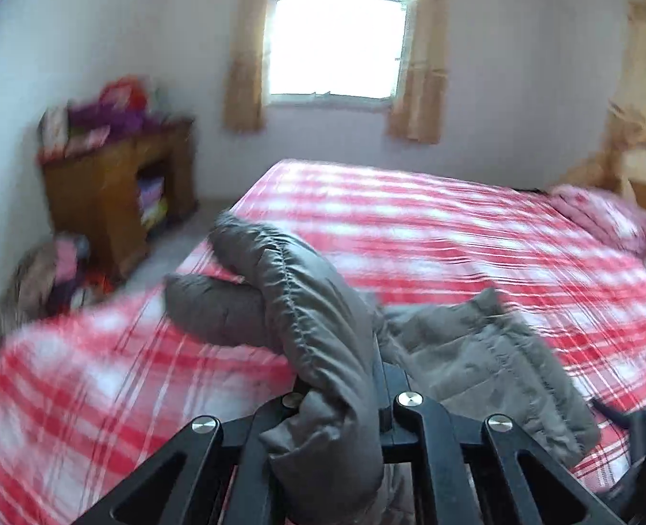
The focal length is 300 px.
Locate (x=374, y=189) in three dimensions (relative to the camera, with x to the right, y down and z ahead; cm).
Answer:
(18.5, -26.9, 105.4)

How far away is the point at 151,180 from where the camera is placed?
1.711m

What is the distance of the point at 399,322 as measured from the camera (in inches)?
15.93

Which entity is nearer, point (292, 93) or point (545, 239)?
point (545, 239)

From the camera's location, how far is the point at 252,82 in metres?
1.790

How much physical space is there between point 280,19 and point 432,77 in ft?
4.088

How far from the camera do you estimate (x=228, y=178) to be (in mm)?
2263

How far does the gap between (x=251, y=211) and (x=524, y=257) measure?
752 mm

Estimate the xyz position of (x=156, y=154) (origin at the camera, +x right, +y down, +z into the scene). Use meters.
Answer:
(-1.077, -0.684, 1.588)

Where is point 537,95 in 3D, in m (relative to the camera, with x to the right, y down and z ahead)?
(1.766, -1.434, 1.692)

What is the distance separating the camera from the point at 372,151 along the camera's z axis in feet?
6.965

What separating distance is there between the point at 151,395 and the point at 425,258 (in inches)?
22.25

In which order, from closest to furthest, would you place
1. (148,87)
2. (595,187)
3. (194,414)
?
1. (194,414)
2. (595,187)
3. (148,87)

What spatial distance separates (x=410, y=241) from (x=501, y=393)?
44.8cm

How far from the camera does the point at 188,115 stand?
197.8 cm

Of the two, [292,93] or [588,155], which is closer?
[588,155]

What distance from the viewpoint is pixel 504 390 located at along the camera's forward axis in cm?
28.4

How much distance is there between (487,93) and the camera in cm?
177.1

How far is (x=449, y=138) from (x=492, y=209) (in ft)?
4.253

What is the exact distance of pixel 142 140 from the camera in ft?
4.569

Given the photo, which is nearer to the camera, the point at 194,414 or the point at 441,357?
the point at 194,414

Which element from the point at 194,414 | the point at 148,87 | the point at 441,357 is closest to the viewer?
the point at 194,414

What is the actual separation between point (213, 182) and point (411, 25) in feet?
6.511
